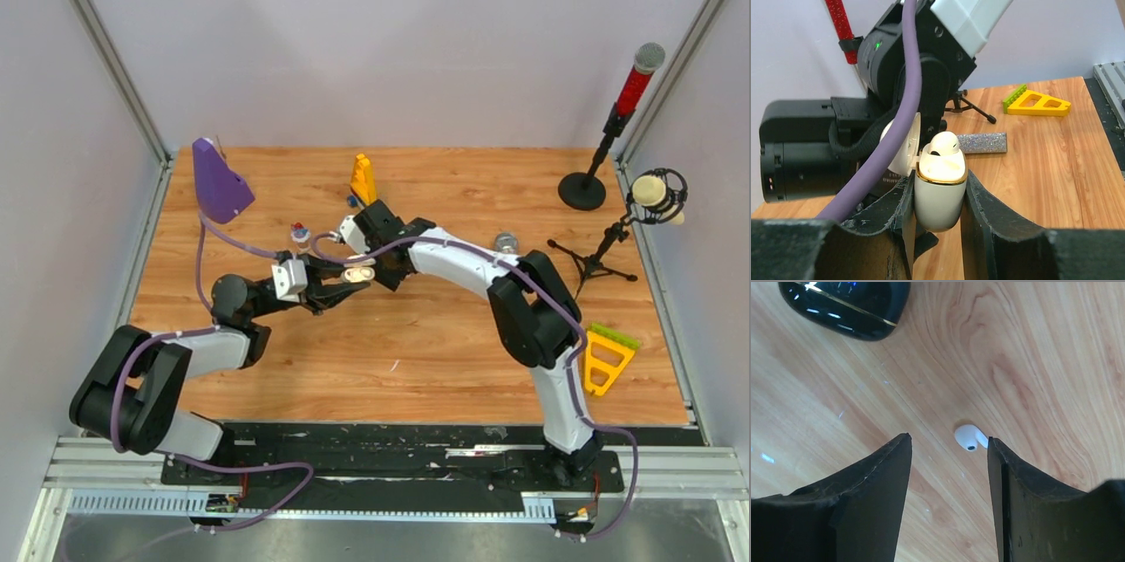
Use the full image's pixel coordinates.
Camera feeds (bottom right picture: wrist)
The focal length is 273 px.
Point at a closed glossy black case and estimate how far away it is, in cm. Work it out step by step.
Pixel: (843, 296)
Edges: (784, 299), (907, 299)
Size in pixels = 907 - 784 = 123 px
Physical size ~ 5.2 cm
Depth = focal length * physical size / size in pixels = 273 * 5.2 / 123 = 11.5 cm
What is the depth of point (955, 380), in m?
0.175
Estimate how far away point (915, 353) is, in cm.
16.0
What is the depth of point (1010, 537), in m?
0.085
